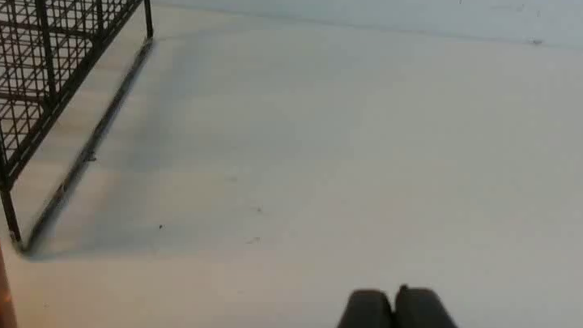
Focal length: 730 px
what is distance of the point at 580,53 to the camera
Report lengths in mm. 563 millimetres
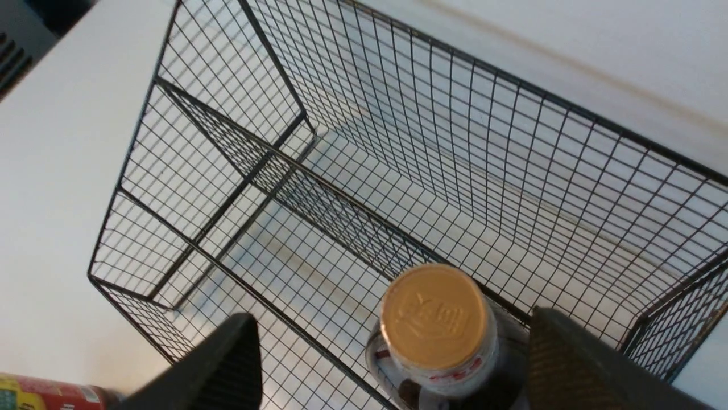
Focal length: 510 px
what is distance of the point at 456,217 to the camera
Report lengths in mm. 465 millimetres
